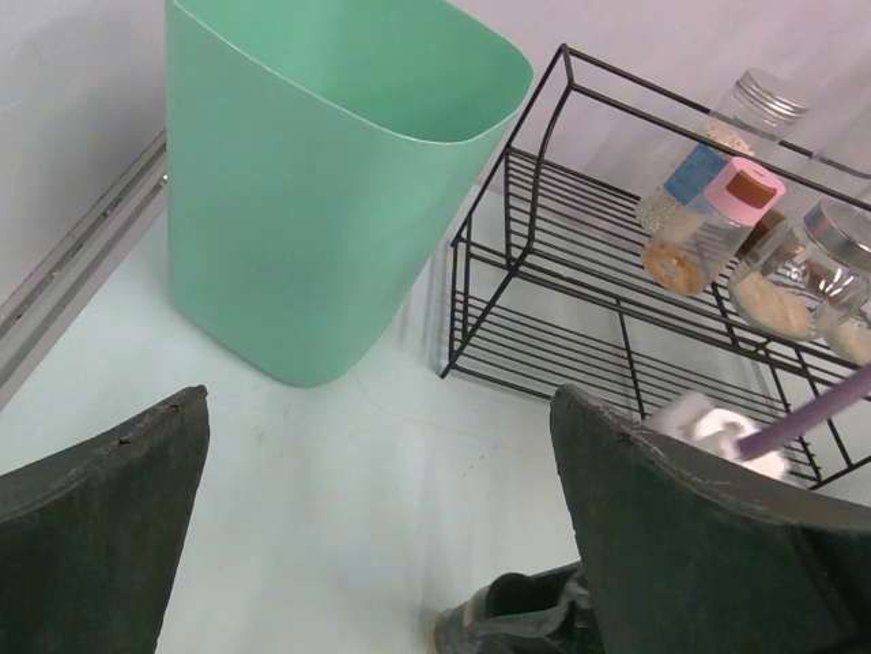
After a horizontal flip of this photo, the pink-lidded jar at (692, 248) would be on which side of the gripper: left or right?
left
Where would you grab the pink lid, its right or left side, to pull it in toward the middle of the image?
left
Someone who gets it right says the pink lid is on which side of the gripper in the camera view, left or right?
right
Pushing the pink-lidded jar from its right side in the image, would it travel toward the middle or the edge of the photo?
the middle
